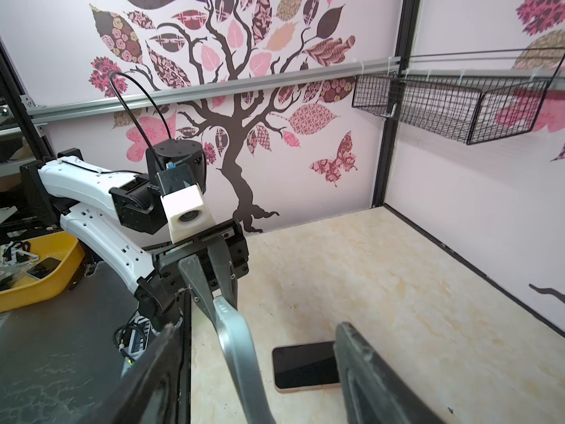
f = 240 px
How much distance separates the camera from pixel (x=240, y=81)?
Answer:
Approximately 62.0 cm.
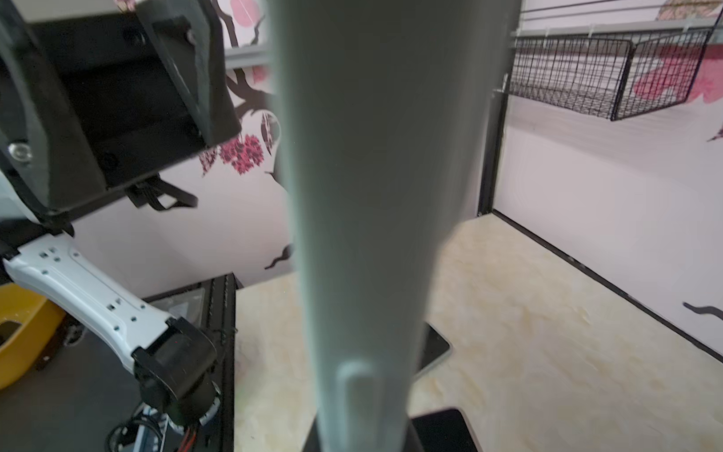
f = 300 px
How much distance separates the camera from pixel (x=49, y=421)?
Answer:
Approximately 45.9 cm.
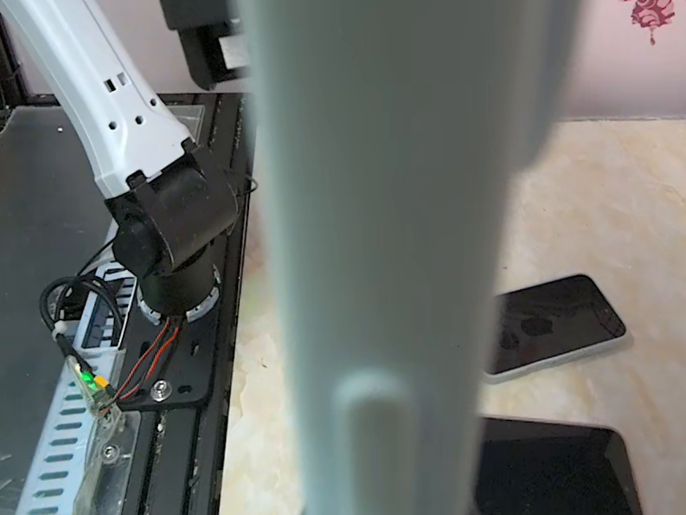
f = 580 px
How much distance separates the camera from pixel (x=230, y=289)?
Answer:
Approximately 56.6 cm.
